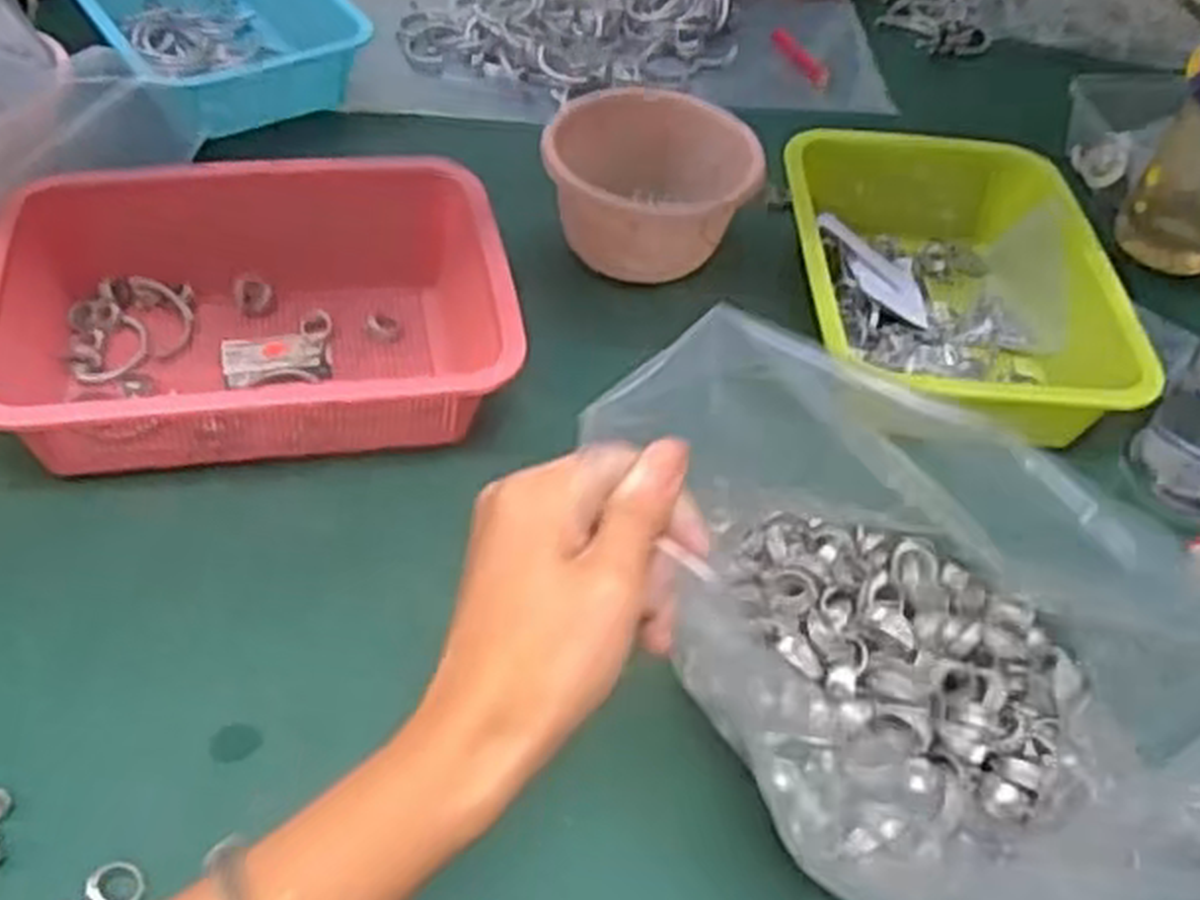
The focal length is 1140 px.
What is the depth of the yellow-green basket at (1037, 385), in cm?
76.1
